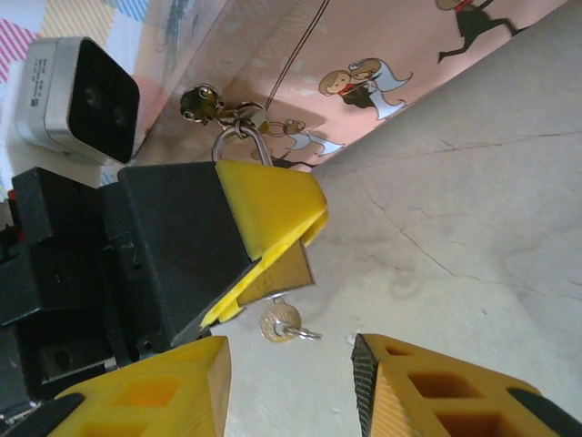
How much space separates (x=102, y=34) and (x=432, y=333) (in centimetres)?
66.6

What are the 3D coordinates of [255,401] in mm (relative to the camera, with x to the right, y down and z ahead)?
(-19, 107, 210)

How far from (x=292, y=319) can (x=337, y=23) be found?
10.2 cm

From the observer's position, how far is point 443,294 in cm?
13.6

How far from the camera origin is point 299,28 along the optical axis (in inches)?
4.61

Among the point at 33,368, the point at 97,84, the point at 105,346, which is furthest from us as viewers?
the point at 97,84

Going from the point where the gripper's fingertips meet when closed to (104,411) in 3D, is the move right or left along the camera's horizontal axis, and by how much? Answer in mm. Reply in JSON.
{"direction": "left", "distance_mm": 32}

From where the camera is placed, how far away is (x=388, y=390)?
0.211ft

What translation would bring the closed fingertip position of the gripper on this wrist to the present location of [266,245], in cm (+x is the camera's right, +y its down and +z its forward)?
(-0.8, -2.7, 1.7)

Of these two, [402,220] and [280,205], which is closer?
[280,205]

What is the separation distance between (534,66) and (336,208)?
0.333 feet

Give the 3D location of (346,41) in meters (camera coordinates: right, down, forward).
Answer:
(0.021, -0.061, 0.121)

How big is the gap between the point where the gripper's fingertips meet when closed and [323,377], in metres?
0.093

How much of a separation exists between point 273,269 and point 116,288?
0.174 ft

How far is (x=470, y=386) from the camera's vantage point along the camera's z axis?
0.211ft

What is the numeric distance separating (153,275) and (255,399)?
13.6 cm

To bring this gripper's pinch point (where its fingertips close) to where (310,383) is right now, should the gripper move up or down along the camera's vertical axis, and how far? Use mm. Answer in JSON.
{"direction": "down", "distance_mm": 48}

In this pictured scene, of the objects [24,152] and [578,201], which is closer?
[578,201]

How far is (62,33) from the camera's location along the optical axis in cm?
54.9

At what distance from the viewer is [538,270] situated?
113 millimetres

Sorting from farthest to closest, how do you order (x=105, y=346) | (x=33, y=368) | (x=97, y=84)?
(x=97, y=84)
(x=105, y=346)
(x=33, y=368)

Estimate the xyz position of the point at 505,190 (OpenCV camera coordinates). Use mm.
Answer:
(78, -10, 127)

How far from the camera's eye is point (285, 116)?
6.03 inches

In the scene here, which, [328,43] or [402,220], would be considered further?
[402,220]

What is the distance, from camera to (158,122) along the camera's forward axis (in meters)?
0.157

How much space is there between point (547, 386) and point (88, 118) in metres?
0.181

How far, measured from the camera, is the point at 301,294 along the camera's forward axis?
0.199 meters
